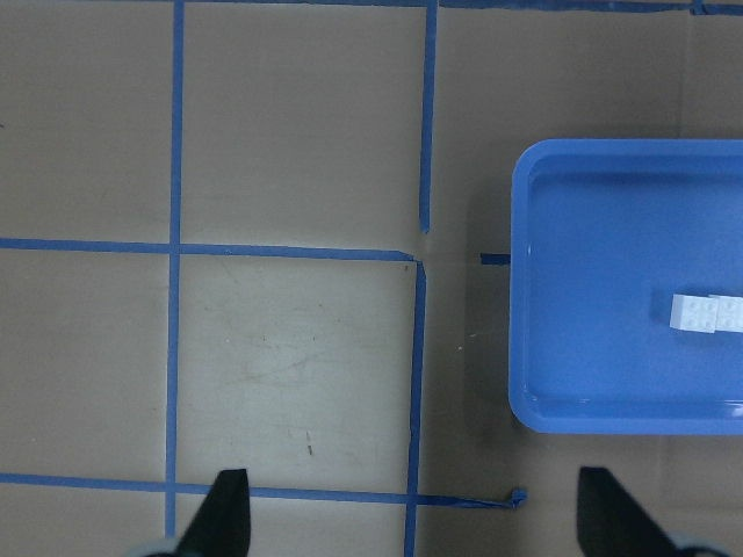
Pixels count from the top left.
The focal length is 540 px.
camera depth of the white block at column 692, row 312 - 494 mm
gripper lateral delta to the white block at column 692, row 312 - right 277 mm
